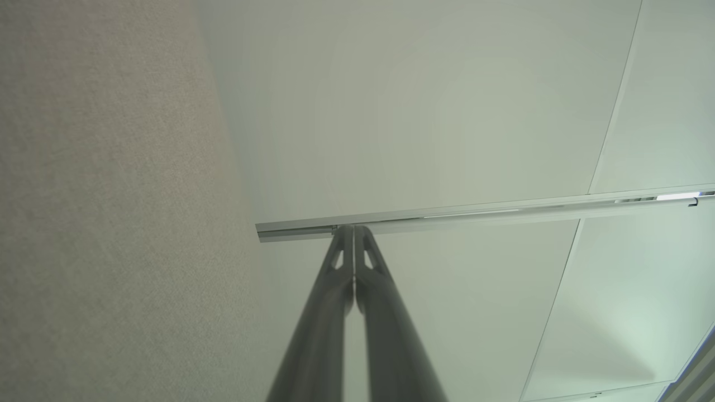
Question: Distance of the spot at pixel column 470, row 224 from camera < 1900mm?
Answer: yes

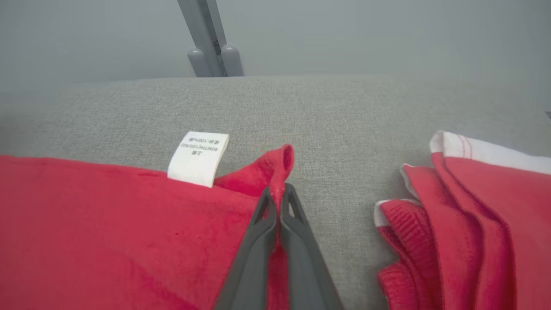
Question: Distance of the spot at pixel column 243, row 17 from camera < 830mm?
Answer: yes

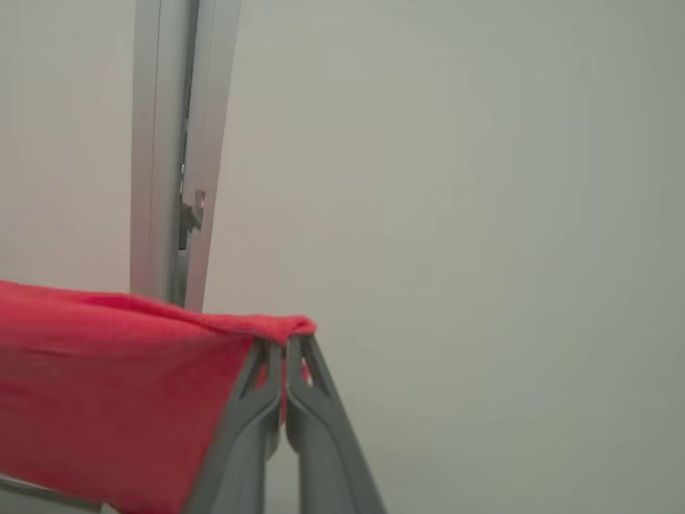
Question: Distance of the spot at pixel column 55, row 280 from camera < 190mm?
Answer: no

